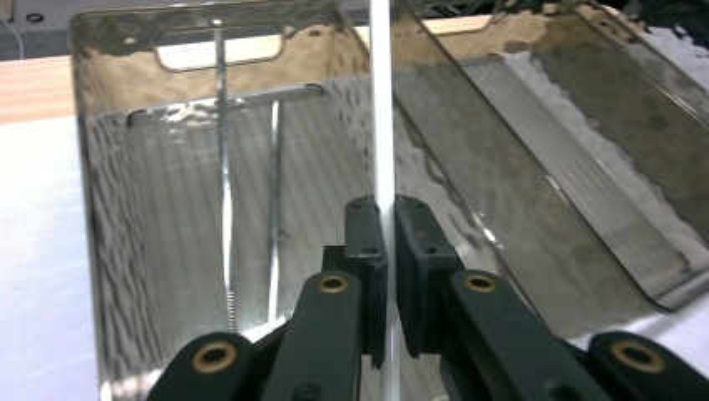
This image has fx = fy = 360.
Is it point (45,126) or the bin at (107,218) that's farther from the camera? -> Looks like point (45,126).
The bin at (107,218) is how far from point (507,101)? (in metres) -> Around 0.328 metres.
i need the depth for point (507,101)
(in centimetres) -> It's about 34.1 centimetres away.
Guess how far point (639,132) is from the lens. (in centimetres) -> Roughly 27.8 centimetres.
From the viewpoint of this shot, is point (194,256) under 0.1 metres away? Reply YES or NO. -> NO
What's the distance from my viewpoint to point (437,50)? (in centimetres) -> The depth is 24.1 centimetres.
